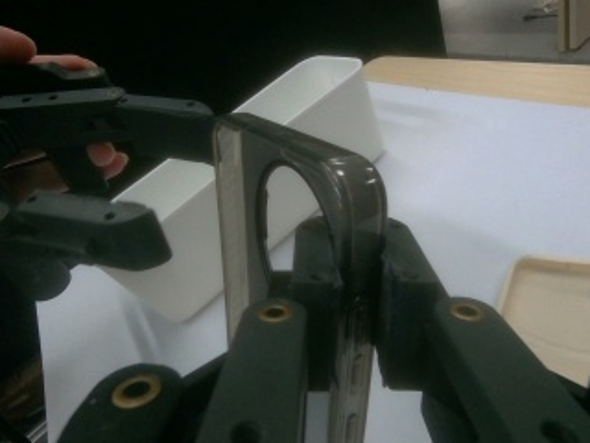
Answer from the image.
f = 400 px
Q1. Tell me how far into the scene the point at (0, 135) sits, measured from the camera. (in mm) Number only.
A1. 169

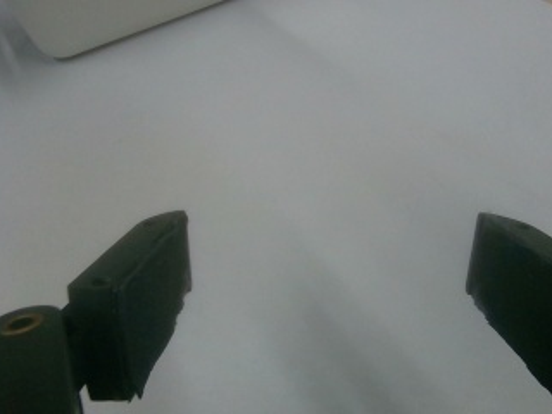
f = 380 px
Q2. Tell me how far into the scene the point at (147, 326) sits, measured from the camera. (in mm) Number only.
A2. 75

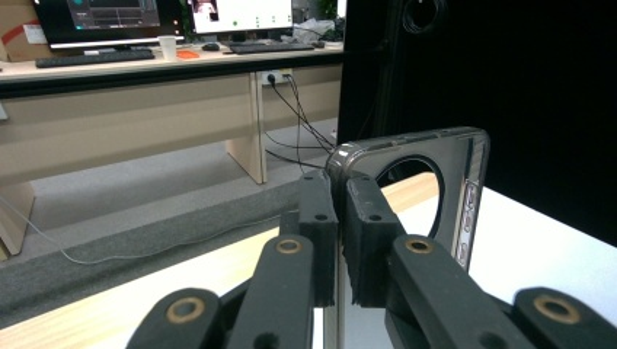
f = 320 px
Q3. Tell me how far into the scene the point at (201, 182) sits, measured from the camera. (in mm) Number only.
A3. 1935

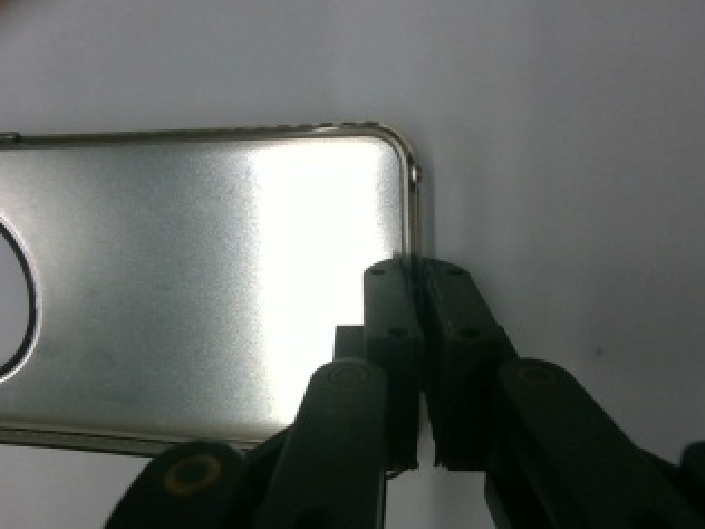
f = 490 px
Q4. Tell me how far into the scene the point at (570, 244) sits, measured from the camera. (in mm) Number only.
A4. 104

